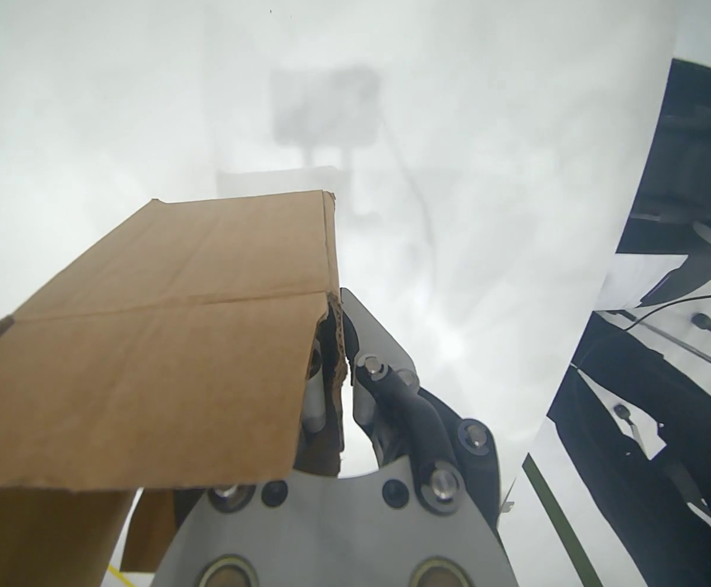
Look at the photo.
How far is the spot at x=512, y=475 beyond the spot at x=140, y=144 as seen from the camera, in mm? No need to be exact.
Roughly 217 millimeters.
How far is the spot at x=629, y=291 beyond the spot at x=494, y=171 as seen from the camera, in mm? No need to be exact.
Roughly 324 millimeters.
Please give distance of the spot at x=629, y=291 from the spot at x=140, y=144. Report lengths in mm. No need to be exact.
Somewhere around 750 millimeters.
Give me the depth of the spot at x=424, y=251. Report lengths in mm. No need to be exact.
That's 223 millimeters.
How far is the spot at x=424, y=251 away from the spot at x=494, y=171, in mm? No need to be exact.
That's roughly 73 millimeters.
